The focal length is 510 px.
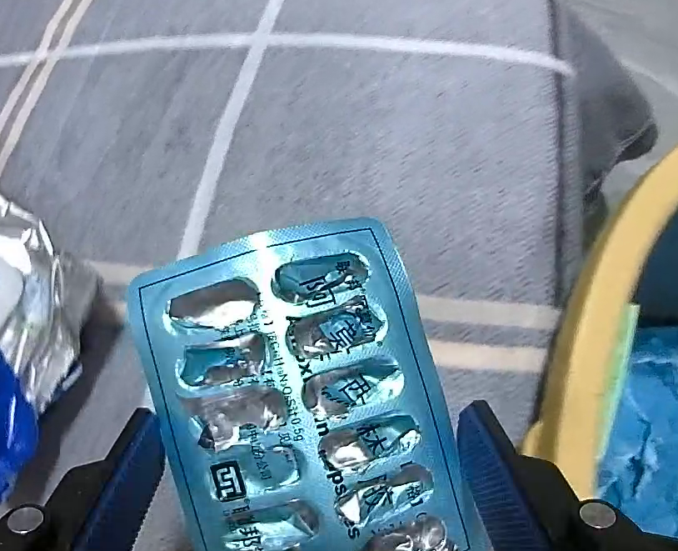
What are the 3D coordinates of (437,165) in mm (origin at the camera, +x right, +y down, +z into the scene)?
(37, -41, 187)

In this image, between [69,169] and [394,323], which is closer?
[394,323]

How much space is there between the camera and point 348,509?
4.18 inches

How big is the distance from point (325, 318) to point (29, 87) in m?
0.216

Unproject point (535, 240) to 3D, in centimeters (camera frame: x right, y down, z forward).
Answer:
(7.0, -1.3, 17.3)

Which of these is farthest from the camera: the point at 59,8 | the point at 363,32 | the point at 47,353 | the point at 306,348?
the point at 59,8

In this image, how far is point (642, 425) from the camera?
26.8 centimetres

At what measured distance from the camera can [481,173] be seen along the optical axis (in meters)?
0.184

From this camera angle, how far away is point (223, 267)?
119 mm

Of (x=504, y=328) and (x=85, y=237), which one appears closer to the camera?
(x=504, y=328)

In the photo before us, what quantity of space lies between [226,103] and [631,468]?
28.8 centimetres

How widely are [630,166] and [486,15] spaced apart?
31.1 centimetres

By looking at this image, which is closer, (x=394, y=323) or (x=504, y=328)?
(x=394, y=323)

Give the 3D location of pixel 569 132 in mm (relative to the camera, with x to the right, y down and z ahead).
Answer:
(94, -58, 188)

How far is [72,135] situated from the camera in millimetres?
206

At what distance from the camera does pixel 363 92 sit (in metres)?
0.200

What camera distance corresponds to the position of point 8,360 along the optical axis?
0.147 m

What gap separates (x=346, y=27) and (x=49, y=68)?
155mm

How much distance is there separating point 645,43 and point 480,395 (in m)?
0.570

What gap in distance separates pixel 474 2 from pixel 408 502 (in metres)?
0.216

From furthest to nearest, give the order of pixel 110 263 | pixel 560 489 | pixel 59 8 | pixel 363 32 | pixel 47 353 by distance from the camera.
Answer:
pixel 59 8 > pixel 363 32 > pixel 110 263 > pixel 47 353 > pixel 560 489

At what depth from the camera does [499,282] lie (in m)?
0.169

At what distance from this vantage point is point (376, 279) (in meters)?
0.122
